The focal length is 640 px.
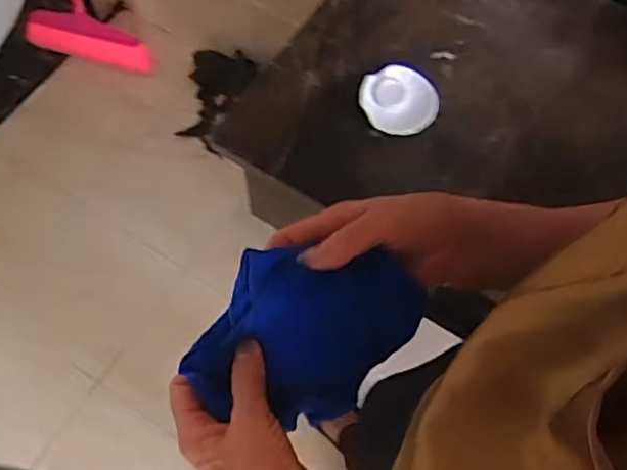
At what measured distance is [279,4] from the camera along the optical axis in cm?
121.5

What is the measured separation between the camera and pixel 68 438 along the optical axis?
1148 millimetres

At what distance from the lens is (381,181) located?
72.9cm

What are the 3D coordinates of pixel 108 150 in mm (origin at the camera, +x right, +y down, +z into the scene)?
(-426, -176, 1348)

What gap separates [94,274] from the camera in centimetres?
128.4

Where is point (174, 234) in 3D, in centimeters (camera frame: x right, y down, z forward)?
(-28.4, -0.1, 132.0)

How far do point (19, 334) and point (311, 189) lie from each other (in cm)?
77.8

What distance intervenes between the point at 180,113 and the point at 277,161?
71.5 centimetres

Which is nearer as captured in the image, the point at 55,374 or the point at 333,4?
the point at 333,4

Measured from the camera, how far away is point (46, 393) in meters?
1.165

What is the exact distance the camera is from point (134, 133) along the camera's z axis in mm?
1367

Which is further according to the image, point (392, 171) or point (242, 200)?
point (242, 200)

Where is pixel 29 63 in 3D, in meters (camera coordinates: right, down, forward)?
(-0.606, -0.366, 1.384)

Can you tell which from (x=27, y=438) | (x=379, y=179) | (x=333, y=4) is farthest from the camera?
(x=27, y=438)

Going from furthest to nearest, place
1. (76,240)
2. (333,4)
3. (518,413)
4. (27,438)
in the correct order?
1. (76,240)
2. (27,438)
3. (333,4)
4. (518,413)

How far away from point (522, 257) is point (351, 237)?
0.120 m

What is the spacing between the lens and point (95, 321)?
1246 mm

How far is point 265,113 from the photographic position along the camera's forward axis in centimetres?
76.6

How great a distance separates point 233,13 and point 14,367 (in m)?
0.797

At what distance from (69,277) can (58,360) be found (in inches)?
6.68

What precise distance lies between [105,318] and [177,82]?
20.84 inches

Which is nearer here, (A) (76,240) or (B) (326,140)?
(B) (326,140)

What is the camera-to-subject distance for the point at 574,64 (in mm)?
761
